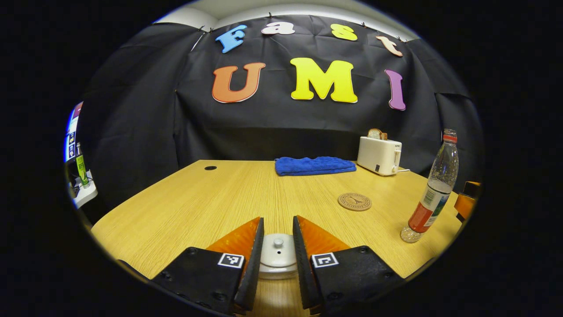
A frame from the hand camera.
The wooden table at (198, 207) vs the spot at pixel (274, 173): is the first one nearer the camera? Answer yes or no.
Yes.
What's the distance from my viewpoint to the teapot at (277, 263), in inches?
3.1in.
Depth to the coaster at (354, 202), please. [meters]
0.296m.
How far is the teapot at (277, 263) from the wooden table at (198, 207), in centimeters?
26.7cm.
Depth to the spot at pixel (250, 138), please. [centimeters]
66.8cm.
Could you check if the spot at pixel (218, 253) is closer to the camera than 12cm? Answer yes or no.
Yes.
